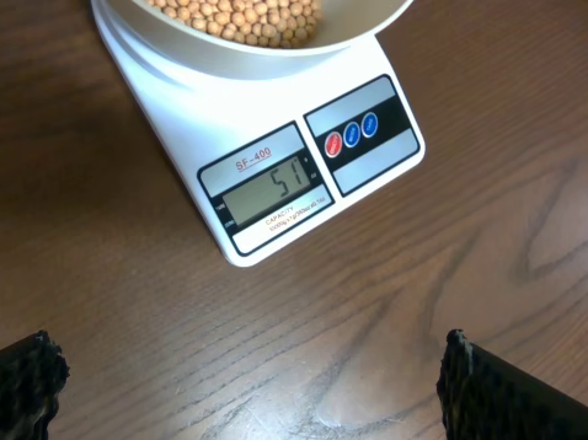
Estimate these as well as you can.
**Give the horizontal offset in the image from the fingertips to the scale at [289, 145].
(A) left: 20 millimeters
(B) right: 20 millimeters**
B

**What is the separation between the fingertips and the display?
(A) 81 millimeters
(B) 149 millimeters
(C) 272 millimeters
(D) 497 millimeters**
B

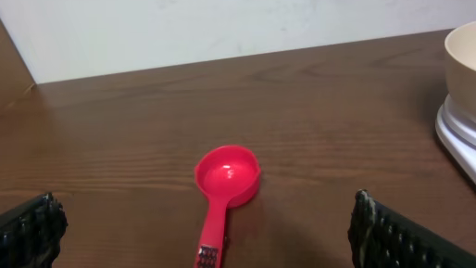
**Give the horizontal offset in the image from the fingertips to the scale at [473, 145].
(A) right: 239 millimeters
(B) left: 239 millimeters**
A

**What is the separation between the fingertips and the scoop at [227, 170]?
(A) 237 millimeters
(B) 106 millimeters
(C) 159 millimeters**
A

